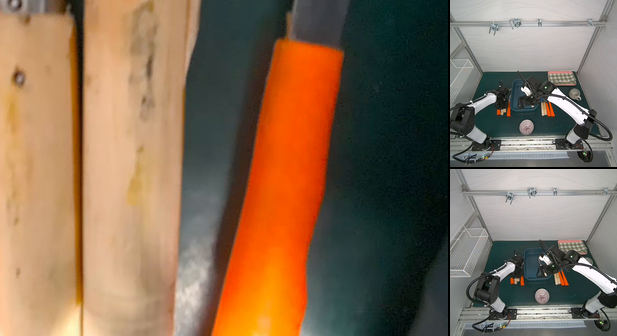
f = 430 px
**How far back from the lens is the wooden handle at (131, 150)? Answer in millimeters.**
84

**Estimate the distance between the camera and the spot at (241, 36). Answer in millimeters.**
109

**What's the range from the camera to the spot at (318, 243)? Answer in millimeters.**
128

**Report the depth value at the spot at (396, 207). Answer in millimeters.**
128

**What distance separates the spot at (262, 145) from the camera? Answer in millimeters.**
108

